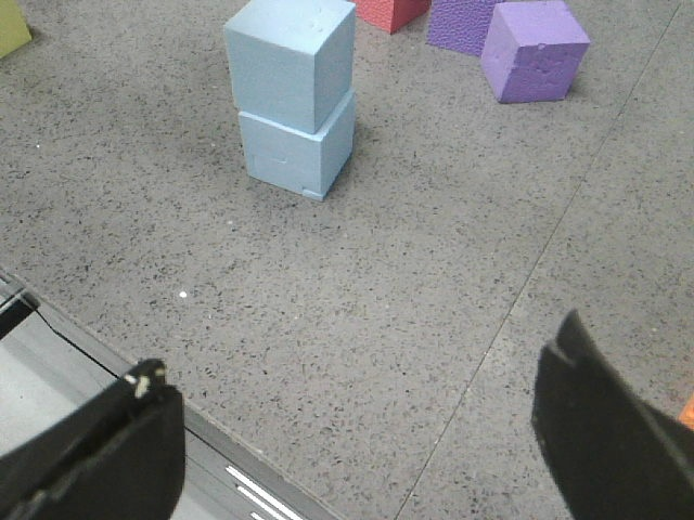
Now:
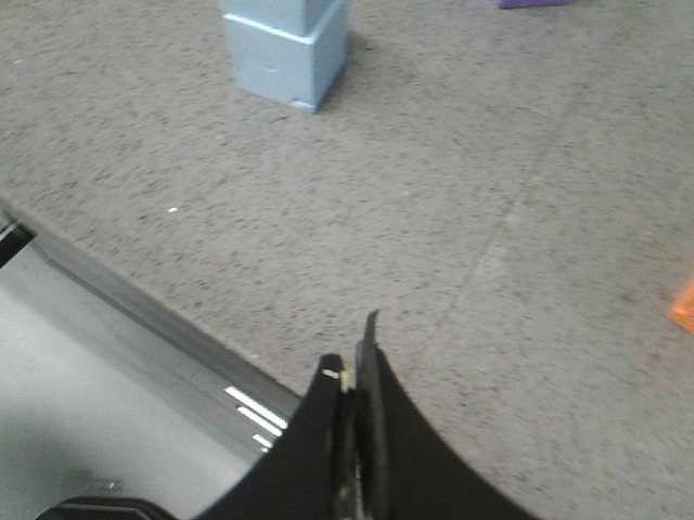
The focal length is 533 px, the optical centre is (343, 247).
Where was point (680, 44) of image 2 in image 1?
[674, 141]
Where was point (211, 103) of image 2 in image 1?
[224, 189]
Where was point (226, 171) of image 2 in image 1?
[236, 257]
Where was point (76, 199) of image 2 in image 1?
[88, 283]
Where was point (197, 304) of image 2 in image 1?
[204, 394]
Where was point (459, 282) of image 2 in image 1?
[466, 376]
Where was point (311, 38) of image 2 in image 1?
[320, 135]
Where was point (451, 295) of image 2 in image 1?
[459, 390]
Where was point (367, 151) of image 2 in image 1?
[374, 239]
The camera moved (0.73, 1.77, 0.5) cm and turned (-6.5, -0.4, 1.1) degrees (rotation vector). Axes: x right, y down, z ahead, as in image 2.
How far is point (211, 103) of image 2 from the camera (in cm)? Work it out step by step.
In image 1: (224, 189)
Lens distortion: small
With the camera's turn undone = (224, 189) rotated by (6.5, 0.4, -1.1) degrees = (224, 129)
Disparity in y = 129 - 103 = 26 px
Pixels from centre = 129 - 247 = -118 px
Depth = (focal length · move down - pixels from centre · move ahead) / disparity = (533 · 1.77 - (-118) · 0.5) / 26 = (943.41 - (-59)) / 26 = 1002.41 / 26 = 38.6 cm
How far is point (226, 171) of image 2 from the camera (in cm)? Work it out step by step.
In image 1: (236, 257)
Lens distortion: small
With the camera's turn undone = (236, 257) rotated by (6.5, 0.4, -1.1) degrees = (239, 198)
Disparity in y = 198 - 171 = 27 px
Pixels from centre = 198 - 247 = -49 px
Depth = (focal length · move down - pixels from centre · move ahead) / disparity = (533 · 1.77 - (-49) · 0.5) / 27 = (943.41 - (-24.5)) / 27 = 967.91 / 27 = 35.8 cm
